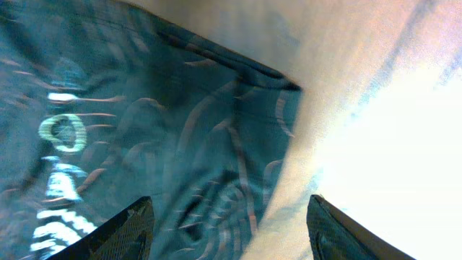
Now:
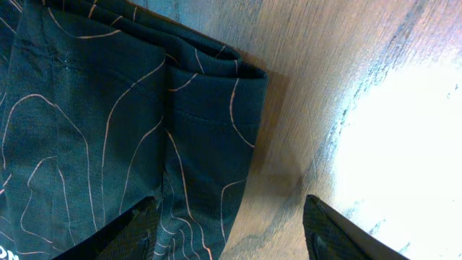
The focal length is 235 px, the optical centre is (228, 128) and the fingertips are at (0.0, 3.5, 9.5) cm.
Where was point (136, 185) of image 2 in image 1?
[203, 165]
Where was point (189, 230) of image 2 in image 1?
[242, 198]
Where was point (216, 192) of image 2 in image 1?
[261, 168]
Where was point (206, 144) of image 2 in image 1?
[259, 132]
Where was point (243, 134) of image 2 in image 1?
[284, 127]
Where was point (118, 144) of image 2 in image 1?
[195, 133]
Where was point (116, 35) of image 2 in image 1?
[208, 62]
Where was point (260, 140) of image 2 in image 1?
[296, 131]
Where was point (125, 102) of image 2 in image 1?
[205, 104]
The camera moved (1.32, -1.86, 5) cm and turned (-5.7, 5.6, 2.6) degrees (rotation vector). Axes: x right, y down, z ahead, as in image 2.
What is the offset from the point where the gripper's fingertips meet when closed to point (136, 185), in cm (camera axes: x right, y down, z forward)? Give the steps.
Match in image 1: (203, 165)
Lens distortion: small
Without the rotation = (203, 165) rotated by (5.7, -5.6, -2.6) degrees = (181, 143)
Disparity in x = 181 - 136 = 45 px
Pixels from centre = 181 - 228 = -47 px
Depth = (focal length * move right - pixels from centre * move ahead) / disparity = (235 * 1.32 - (-47) * 5) / 45 = (310.2 - (-235)) / 45 = 545.2 / 45 = 12.1 cm
Right of the camera = (x - centre x) * depth / focal length = (136 - 228) * 12.1 / 235 = -4.7 cm
Down from the camera = (y - centre y) * depth / focal length = (185 - 128) * 12.1 / 235 = 2.9 cm
Offset = (right, down, depth) - fingertips = (-4.7, 2.9, 12.1) - (0.0, 3.5, 9.5) = (-4.7, -0.6, 2.6) cm
Is that point where the fingertips would close? no
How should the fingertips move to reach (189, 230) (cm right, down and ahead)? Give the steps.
Match in image 1: (242, 198)
Lens distortion: small
Without the rotation = (242, 198) rotated by (5.7, -5.6, -2.6) degrees = (221, 173)
Disparity in y = 173 - 230 = -57 px
Pixels from centre = 173 - 128 = 45 px
Depth = (focal length * move down - pixels from centre * move ahead) / disparity = (235 * (-1.86) - 45 * 5) / (-57) = (-437.1 - 225) / (-57) = -662.1 / (-57) = 11.6 cm
Right of the camera = (x - centre x) * depth / focal length = (189 - 228) * 11.6 / 235 = -1.9 cm
Down from the camera = (y - centre y) * depth / focal length = (230 - 128) * 11.6 / 235 = 5.0 cm
Offset = (right, down, depth) - fingertips = (-1.9, 5.0, 11.6) - (0.0, 3.5, 9.5) = (-1.9, 1.5, 2.1) cm
Is that point where the fingertips would close? no
